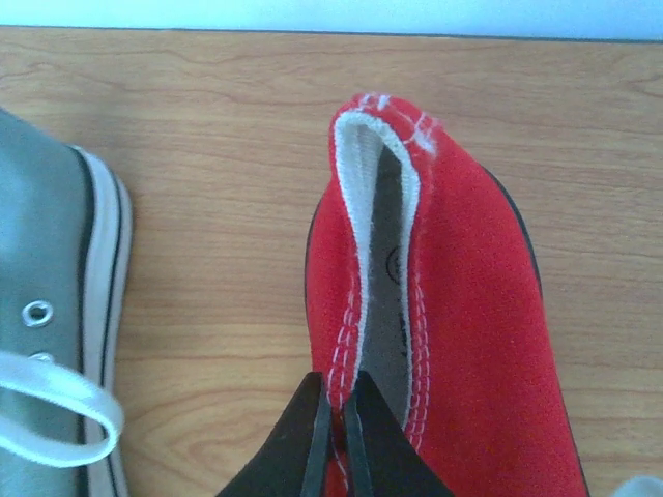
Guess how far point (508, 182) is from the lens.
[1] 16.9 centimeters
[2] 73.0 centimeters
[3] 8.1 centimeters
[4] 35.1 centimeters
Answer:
1
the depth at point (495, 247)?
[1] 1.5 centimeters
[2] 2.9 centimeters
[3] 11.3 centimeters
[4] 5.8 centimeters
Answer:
3
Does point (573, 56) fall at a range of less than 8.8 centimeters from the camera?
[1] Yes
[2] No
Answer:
2
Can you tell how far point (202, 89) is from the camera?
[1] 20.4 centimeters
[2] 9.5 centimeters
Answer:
1
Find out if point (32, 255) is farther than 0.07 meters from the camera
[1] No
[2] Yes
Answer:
2
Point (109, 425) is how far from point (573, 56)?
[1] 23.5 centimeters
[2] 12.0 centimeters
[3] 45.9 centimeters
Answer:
1
